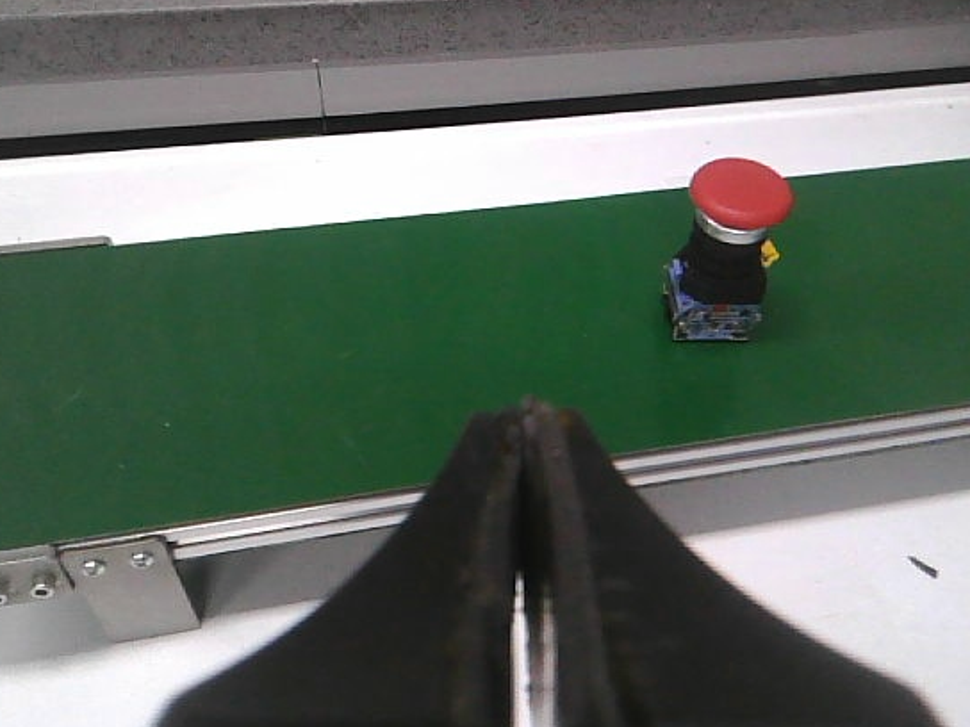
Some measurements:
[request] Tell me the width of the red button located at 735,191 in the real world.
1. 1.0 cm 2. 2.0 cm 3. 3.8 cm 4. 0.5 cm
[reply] 3
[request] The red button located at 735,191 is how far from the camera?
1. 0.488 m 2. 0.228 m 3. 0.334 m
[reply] 3
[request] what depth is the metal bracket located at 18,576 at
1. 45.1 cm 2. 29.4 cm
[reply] 2
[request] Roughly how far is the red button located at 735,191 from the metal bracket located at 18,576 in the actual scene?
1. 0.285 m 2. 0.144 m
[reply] 1
